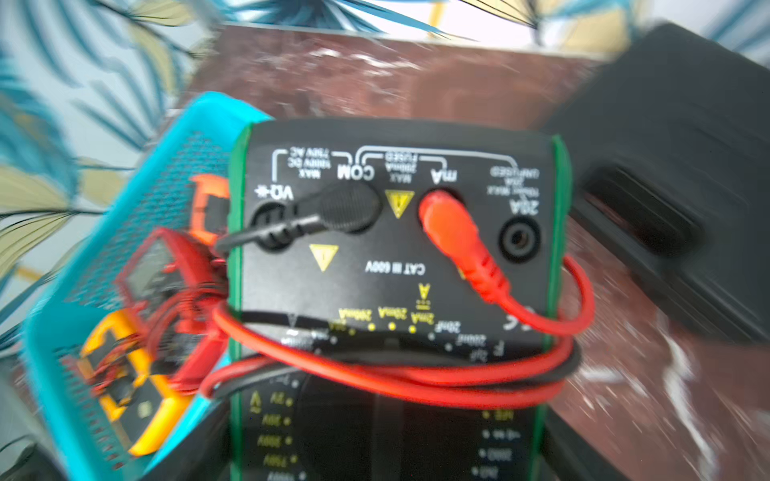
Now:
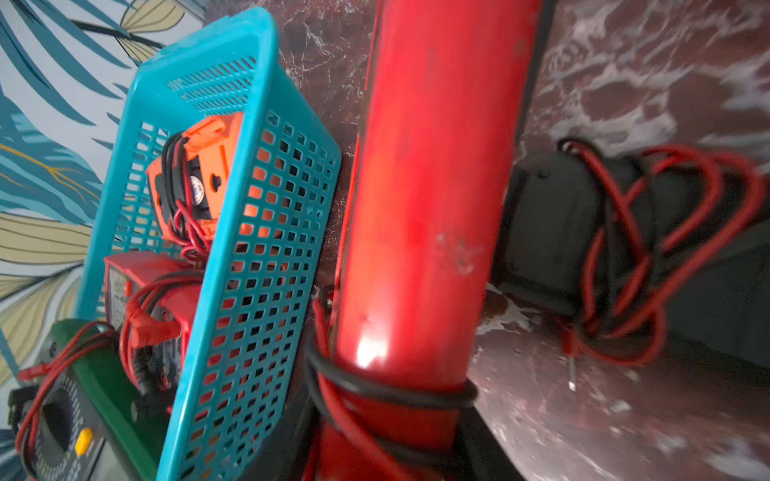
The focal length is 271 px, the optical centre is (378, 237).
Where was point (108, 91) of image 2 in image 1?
[100, 62]
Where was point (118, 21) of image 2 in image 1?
[128, 4]
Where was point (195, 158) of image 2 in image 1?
hidden
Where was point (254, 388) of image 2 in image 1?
hidden
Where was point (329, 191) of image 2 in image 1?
hidden
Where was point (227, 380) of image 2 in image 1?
hidden
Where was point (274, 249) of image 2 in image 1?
hidden
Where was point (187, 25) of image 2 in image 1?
[191, 28]
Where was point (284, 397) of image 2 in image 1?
hidden
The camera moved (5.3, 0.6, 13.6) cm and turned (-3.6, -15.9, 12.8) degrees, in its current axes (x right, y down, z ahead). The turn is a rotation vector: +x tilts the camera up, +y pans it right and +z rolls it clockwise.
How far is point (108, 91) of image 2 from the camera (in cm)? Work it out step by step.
Same point in image 1: (100, 62)
Lens distortion: small, but non-square pixels can throw off triangulation
Depth by eye ~ 46.0 cm
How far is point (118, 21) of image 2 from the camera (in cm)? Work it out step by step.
Same point in image 1: (128, 4)
Lens distortion: small, but non-square pixels can throw off triangulation
Depth by eye ~ 45.8 cm
